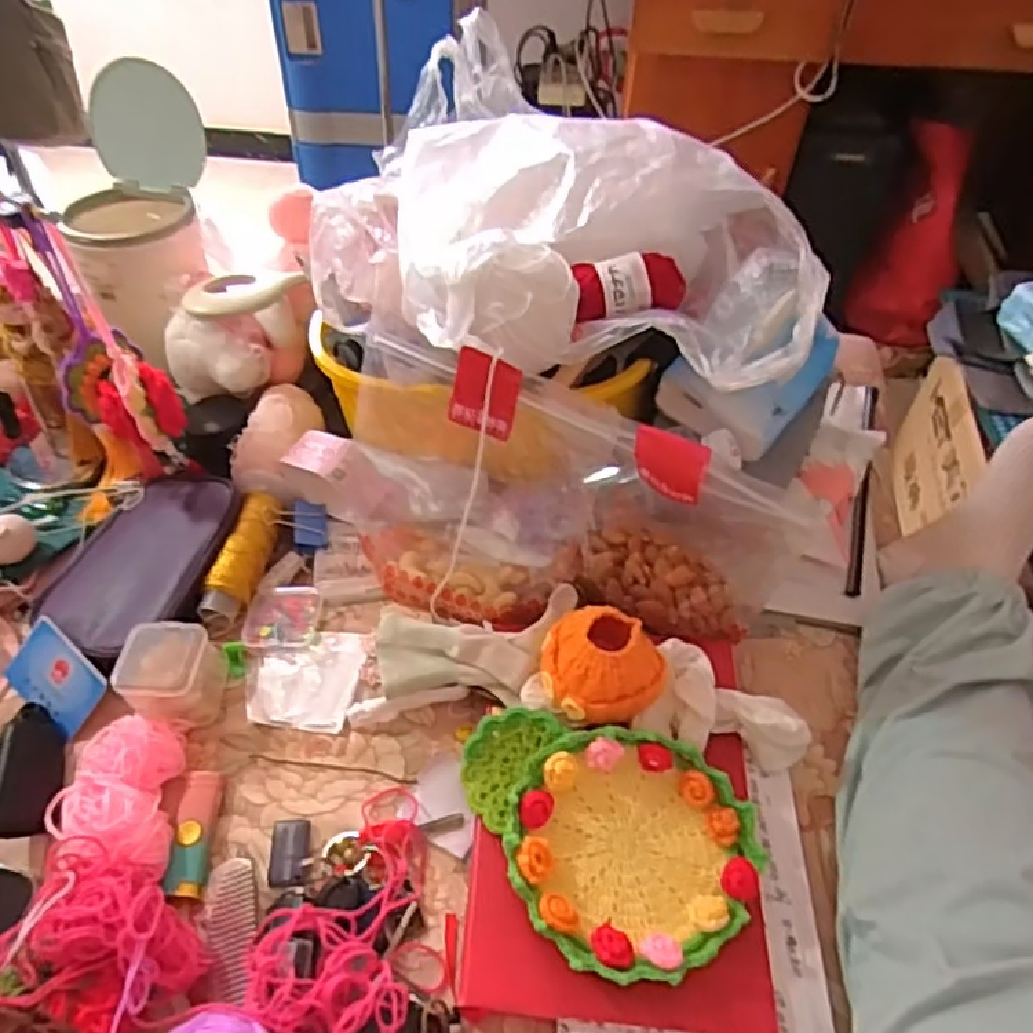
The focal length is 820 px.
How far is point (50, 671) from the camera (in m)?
0.60
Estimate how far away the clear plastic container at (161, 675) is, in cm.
57.2
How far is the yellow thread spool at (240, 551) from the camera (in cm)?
64.6
